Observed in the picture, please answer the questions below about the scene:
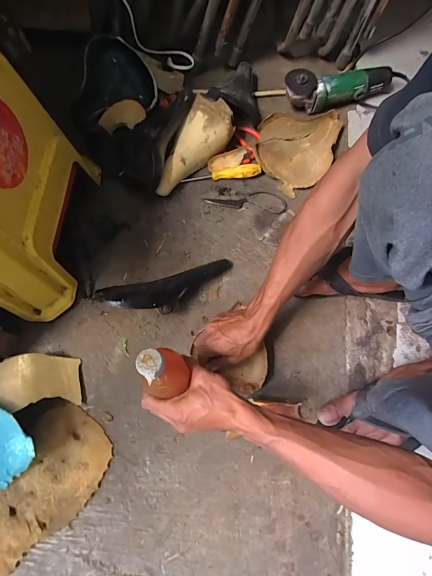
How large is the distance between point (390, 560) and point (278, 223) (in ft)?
1.984

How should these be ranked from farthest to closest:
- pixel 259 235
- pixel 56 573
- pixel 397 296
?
pixel 259 235, pixel 397 296, pixel 56 573

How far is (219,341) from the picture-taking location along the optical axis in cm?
52.1

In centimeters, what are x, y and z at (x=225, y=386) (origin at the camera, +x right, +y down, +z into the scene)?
(1.2, 12.7, 43.0)

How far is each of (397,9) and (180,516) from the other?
1135 millimetres

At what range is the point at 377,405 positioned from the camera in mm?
447

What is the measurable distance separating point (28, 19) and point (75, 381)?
850 mm

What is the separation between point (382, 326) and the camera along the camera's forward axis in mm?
642

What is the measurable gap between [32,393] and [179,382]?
0.269 m

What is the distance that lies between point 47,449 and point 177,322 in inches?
11.91

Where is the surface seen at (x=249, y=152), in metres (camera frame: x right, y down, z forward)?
(0.078, -0.311, 0.770)

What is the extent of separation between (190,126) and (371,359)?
599mm

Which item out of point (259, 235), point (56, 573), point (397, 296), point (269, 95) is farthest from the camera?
point (269, 95)

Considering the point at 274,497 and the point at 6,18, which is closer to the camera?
the point at 274,497

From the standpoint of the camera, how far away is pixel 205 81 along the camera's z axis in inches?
33.96

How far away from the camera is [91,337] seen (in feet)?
2.079

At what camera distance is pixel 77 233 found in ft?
2.092

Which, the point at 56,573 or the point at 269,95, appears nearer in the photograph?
the point at 56,573

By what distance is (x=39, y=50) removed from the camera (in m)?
0.824

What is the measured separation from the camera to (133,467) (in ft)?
1.837

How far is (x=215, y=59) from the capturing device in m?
0.858

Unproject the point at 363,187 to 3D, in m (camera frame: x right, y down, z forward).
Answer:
(0.131, -0.089, 0.297)

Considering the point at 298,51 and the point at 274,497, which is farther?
the point at 298,51
